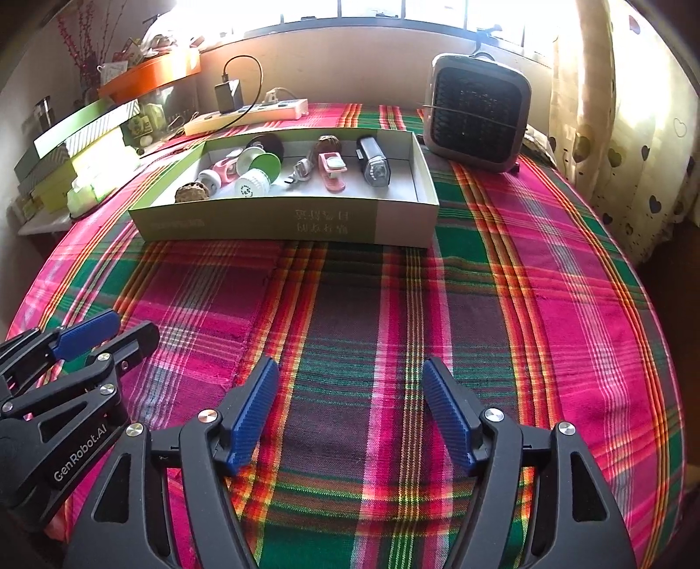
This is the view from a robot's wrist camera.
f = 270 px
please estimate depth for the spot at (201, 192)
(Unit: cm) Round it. That's 19 centimeters.
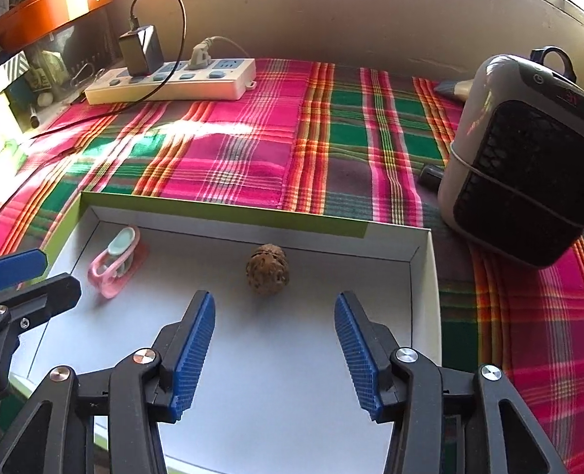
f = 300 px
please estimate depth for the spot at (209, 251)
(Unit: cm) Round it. That's 19 centimeters.
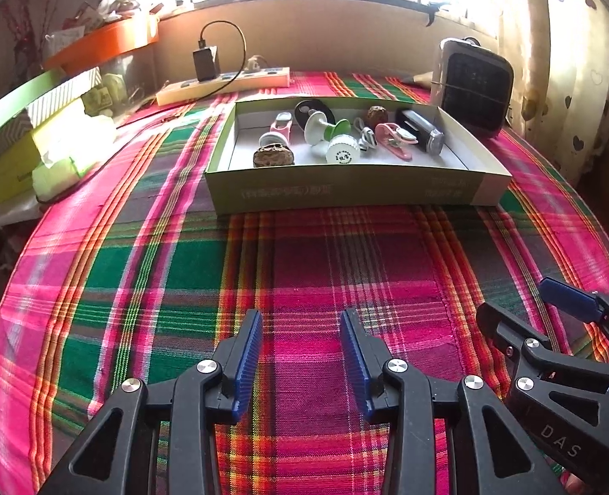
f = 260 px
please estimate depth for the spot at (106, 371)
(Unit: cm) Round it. That's 10 centimeters.
